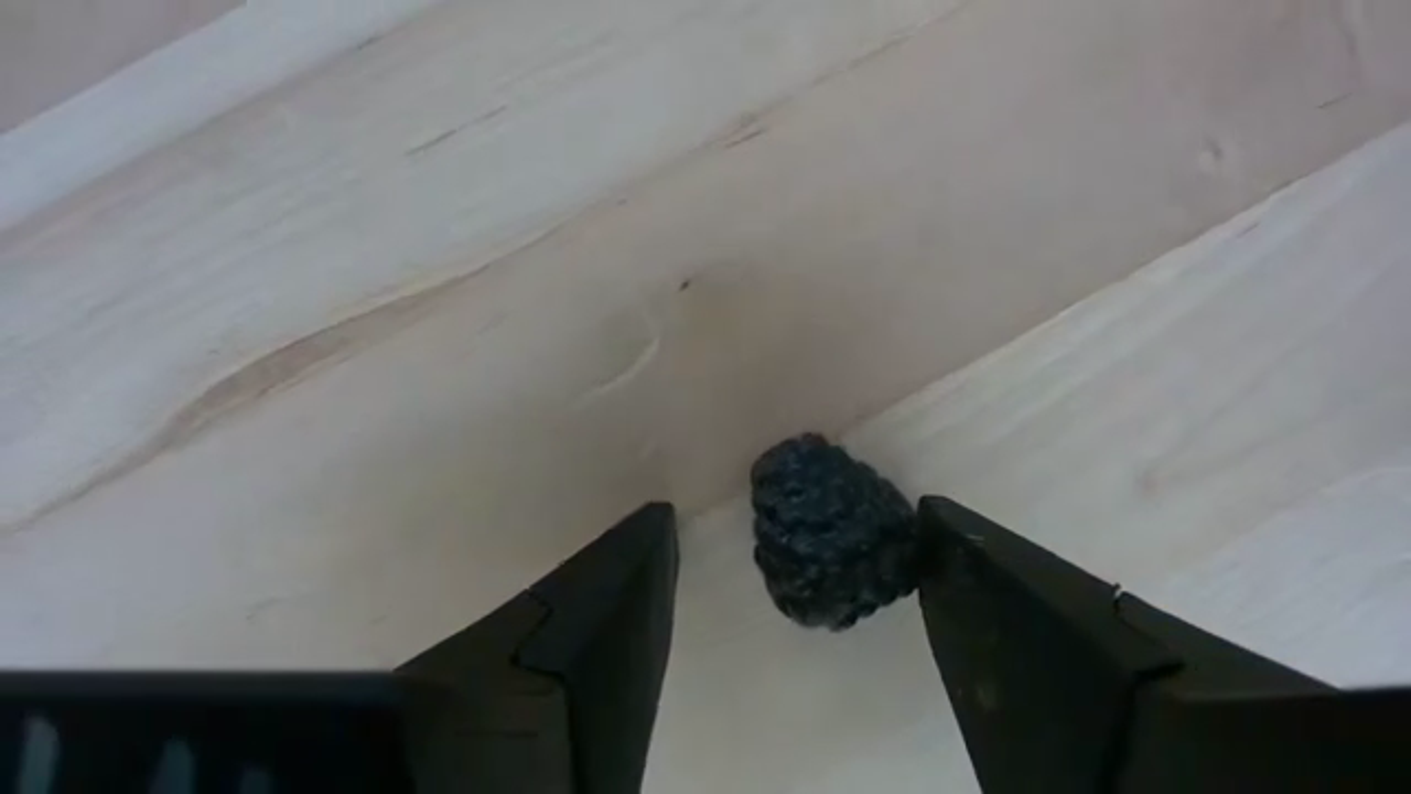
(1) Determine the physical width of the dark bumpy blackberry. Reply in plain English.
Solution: 2 cm
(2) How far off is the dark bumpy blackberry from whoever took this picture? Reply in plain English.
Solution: Approximately 9 cm.
